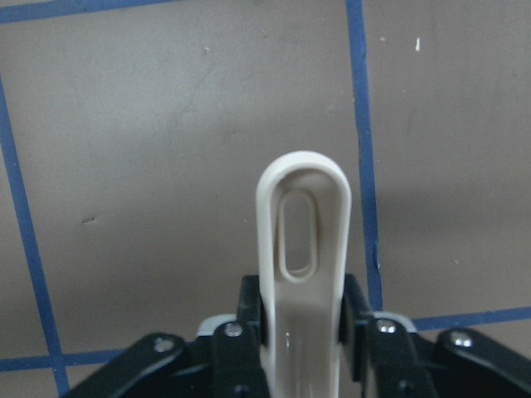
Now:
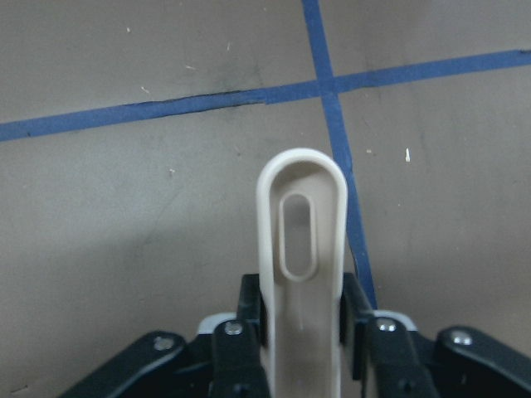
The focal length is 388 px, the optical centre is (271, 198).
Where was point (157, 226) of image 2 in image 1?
[193, 97]
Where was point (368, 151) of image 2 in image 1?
[382, 39]
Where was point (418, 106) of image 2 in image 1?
out of view
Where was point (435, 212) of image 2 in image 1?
[435, 99]
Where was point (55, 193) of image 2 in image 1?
[109, 64]
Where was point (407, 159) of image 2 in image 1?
[417, 48]
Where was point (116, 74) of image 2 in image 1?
out of view
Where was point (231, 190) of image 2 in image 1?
[257, 69]
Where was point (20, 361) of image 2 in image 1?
[87, 199]
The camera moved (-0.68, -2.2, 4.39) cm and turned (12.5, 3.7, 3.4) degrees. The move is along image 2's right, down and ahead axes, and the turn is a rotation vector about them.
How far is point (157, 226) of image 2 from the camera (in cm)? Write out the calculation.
In image 1: (193, 97)
Lens distortion: small
With the camera's turn undone = (193, 97) rotated by (-12.5, -3.7, -3.4) degrees = (166, 188)
Parallax in y = 188 − 226 = -38 px
Pixels from centre = 188 − 198 = -10 px
Depth = (focal length × move down − pixels from centre × move ahead) ÷ parallax = (388 × (-2.2) − (-10) × 4.39) ÷ (-38) = (-853.6 − (-43.9)) ÷ (-38) = -809.7 ÷ (-38) = 21.3 cm
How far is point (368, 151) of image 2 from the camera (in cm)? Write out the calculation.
In image 1: (382, 39)
Lens distortion: small
With the camera's turn undone = (382, 39) rotated by (-12.5, -3.7, -3.4) degrees = (343, 128)
Parallax in x = 343 − 368 = -25 px
Pixels from centre = 343 − 271 = 72 px
Depth = (focal length × move right − pixels from centre × move ahead) ÷ parallax = (388 × (-0.68) − 72 × 4.39) ÷ (-25) = (-263.84 − 316.08) ÷ (-25) = -579.92 ÷ (-25) = 23.2 cm
